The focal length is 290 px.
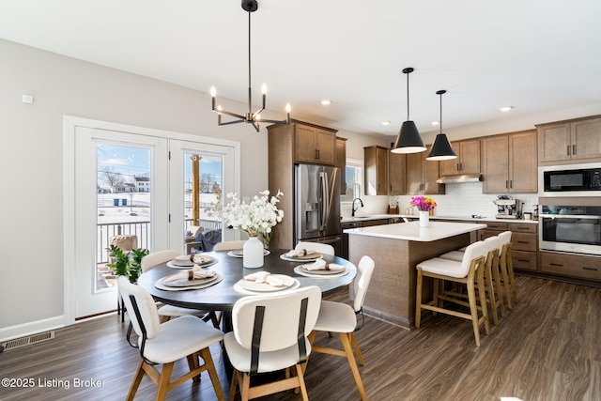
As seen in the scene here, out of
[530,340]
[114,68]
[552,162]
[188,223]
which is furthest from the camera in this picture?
[552,162]

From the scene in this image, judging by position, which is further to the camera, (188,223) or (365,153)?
(365,153)

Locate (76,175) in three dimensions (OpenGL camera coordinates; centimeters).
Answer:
(-235, 27, -305)

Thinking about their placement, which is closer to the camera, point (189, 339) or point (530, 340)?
point (189, 339)

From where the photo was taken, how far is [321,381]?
2.11 metres

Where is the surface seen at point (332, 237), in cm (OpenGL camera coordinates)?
(54, -61, -485)

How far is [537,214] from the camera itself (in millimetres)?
5043

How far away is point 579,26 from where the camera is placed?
249cm

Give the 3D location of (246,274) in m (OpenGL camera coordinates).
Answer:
(-0.37, -0.51, -2.00)

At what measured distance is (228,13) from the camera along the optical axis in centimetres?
231

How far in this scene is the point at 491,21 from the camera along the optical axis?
2420 mm

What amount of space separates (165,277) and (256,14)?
2114mm

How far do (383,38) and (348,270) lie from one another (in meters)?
2.13

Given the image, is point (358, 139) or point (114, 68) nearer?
point (114, 68)

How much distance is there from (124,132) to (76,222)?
1091 millimetres

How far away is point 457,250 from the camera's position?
3846mm

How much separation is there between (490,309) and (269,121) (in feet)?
11.0

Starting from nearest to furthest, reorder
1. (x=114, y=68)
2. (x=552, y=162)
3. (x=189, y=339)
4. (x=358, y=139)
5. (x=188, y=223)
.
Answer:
(x=189, y=339), (x=114, y=68), (x=188, y=223), (x=552, y=162), (x=358, y=139)

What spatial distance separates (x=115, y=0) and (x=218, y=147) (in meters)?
2.12

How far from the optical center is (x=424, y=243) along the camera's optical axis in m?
3.28

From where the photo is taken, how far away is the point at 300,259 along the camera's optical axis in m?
2.36

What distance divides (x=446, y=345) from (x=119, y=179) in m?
3.82

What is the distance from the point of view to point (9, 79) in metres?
2.71
